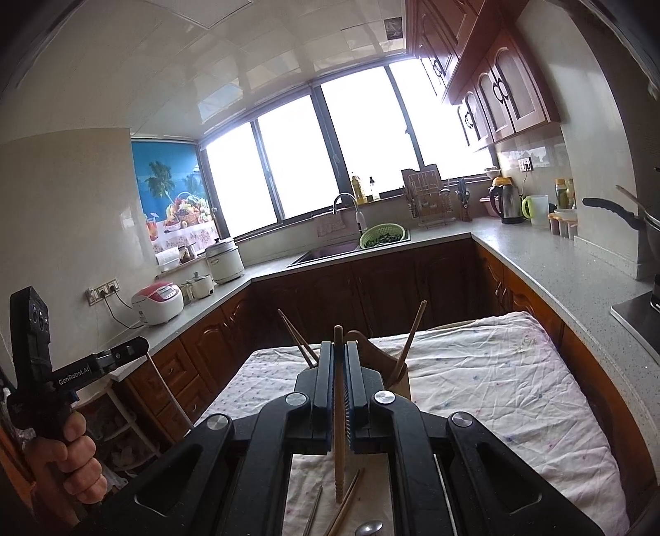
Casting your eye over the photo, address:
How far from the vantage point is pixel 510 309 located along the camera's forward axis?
0.80m

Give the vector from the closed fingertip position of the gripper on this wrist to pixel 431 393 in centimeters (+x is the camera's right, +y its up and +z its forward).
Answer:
(17.3, -16.3, 27.7)

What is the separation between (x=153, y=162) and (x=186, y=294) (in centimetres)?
126.1

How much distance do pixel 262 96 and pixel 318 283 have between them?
5.877ft

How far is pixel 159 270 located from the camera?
1.52 m

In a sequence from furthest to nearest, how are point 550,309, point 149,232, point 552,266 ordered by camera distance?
1. point 149,232
2. point 552,266
3. point 550,309

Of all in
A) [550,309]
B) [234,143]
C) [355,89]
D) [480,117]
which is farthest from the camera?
[234,143]

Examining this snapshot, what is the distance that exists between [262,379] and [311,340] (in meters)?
1.15

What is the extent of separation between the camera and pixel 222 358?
1306mm

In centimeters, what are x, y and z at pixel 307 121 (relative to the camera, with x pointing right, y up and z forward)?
(-25.0, 143.3, 190.9)

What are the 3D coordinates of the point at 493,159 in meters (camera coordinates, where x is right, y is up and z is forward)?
(1.283, 1.002, 1.590)

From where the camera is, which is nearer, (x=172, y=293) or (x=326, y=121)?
(x=172, y=293)

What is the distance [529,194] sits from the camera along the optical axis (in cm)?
122.0

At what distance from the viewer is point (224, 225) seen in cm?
240.5

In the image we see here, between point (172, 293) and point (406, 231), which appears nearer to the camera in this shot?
point (172, 293)

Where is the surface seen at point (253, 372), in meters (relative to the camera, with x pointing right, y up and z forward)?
(-0.223, -0.243, 0.633)

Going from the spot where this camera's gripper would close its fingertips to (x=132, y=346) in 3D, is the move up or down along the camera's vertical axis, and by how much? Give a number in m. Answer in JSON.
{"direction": "down", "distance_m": 0.024}

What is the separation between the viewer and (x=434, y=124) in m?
1.67

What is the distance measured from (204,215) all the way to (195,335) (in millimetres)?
1520

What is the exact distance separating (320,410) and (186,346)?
1.29m

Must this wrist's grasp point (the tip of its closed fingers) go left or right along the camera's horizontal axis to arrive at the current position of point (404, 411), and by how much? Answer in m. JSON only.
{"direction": "right", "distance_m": 0.020}

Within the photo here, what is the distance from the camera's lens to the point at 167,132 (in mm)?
1649

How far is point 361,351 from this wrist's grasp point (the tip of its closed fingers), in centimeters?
21.7

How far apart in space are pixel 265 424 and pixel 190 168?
2705mm

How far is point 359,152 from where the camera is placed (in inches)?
75.25

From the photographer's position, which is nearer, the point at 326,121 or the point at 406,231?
the point at 406,231

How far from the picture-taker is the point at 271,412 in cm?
6.8
